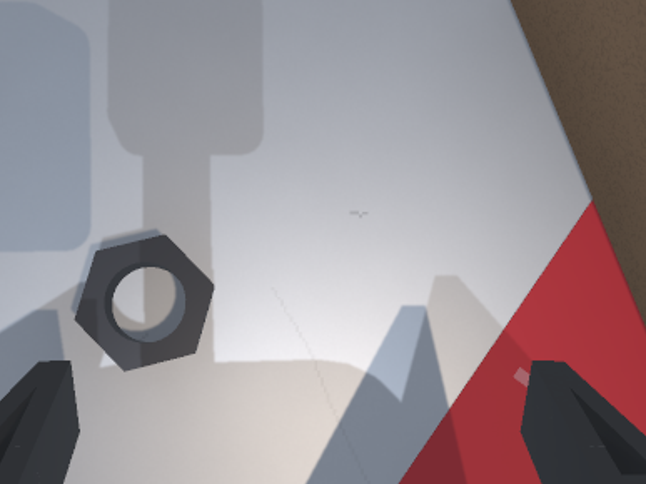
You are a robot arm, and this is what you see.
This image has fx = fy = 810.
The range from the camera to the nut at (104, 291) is 16 cm.
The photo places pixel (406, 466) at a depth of 18 cm.
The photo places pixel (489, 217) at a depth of 19 cm.
